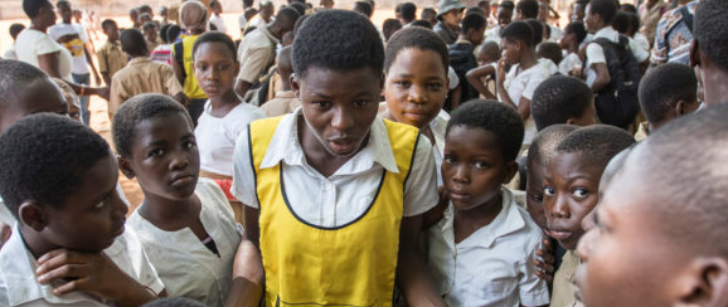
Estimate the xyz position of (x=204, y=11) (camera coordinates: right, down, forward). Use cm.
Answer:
(-181, -160, 673)

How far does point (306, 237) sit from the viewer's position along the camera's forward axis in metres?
1.79

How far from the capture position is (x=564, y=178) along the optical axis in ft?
5.95

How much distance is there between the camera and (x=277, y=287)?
6.16 feet

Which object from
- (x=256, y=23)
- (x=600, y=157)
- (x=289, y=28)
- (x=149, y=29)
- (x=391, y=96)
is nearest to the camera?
(x=600, y=157)

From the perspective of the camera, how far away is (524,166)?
2694 millimetres

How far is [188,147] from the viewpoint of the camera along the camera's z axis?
214 centimetres

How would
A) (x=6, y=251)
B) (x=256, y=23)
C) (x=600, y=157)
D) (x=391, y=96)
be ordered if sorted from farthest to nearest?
(x=256, y=23) → (x=391, y=96) → (x=600, y=157) → (x=6, y=251)

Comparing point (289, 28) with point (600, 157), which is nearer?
point (600, 157)

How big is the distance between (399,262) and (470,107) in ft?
2.10

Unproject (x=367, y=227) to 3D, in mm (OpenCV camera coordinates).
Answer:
(8, 226, 1791)

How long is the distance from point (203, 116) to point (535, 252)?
2.30 m

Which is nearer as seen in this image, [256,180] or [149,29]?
[256,180]

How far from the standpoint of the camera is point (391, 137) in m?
1.94

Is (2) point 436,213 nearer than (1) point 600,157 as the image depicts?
No

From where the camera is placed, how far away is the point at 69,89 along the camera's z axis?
4263mm

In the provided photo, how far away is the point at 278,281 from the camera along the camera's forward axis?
186 cm

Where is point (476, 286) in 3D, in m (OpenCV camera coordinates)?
(0.38, 0.45, 1.97)

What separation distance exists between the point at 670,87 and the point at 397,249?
1730 mm

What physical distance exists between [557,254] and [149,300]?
1.38 metres

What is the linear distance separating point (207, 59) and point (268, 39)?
2.15 m

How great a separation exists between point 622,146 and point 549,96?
137cm

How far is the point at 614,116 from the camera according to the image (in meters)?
5.03
